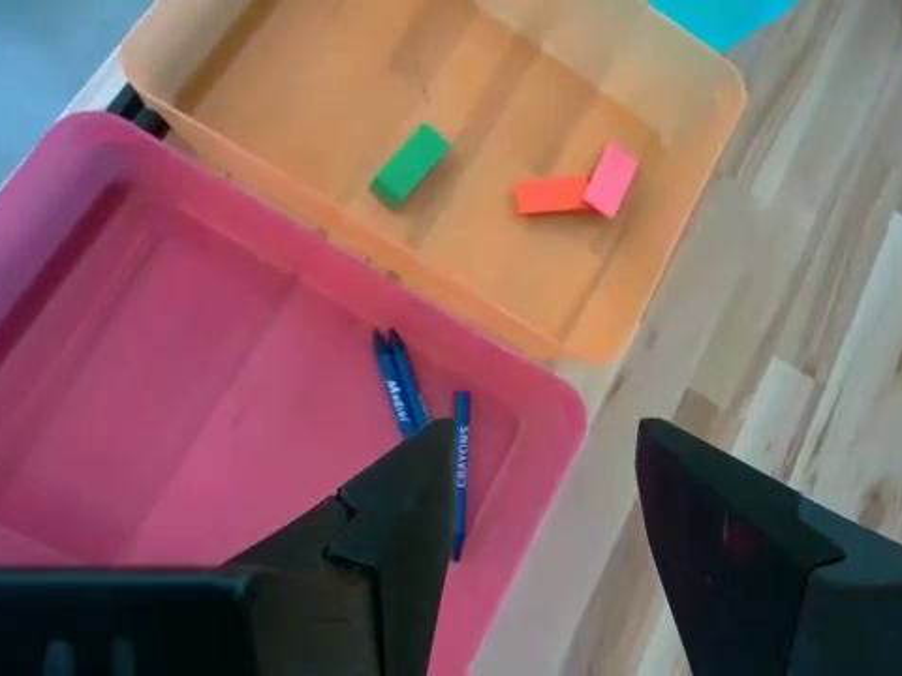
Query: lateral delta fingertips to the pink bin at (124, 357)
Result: The lateral move that lines the hand up with the pink bin at (124, 357) is 19.3 centimeters left.
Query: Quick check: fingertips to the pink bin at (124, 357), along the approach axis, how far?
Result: Projected onto the approach axis, the distance from the fingertips to the pink bin at (124, 357) comes to 17.4 centimeters.
